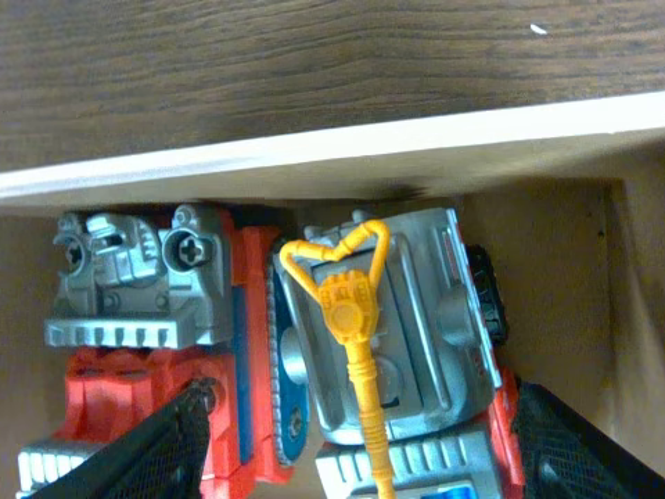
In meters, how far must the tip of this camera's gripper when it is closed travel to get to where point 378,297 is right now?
0.03

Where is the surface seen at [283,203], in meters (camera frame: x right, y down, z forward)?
(-0.017, -0.017, 0.163)

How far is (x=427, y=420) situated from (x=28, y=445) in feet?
0.34

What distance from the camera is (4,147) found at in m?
0.23

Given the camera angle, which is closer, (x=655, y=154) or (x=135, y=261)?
(x=655, y=154)

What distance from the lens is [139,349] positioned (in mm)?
135

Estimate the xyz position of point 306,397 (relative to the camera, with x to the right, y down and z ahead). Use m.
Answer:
(-0.010, 0.057, 0.175)

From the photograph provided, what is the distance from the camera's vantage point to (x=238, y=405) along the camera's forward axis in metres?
0.14

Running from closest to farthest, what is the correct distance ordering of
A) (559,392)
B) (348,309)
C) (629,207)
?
(348,309) → (629,207) → (559,392)

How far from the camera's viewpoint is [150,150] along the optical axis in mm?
205

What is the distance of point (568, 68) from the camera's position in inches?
5.98

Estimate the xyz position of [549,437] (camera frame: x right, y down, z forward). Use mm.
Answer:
(36, 31, 74)

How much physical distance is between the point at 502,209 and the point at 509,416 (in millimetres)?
76

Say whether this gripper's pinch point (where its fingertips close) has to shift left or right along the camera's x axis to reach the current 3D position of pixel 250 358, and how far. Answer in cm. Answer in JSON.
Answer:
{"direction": "left", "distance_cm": 3.0}

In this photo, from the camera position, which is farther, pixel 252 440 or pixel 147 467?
pixel 252 440

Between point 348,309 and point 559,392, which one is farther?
point 559,392

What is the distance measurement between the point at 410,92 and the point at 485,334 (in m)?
0.10

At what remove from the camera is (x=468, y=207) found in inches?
6.41

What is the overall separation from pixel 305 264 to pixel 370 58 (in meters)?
0.10

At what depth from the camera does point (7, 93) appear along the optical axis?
0.23 meters

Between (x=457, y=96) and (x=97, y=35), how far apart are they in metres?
0.17

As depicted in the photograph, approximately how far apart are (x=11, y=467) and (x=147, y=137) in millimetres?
135

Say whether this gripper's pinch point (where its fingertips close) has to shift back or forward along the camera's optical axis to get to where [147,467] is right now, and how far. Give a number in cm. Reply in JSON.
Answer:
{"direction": "back", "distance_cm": 2.4}

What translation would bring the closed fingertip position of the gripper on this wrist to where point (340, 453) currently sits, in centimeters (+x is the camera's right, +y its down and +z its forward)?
(-0.2, 1.4, 1.3)

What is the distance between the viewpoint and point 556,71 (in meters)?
0.15

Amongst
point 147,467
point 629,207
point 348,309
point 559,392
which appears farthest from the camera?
point 559,392

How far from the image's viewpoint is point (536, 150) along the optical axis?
79 millimetres
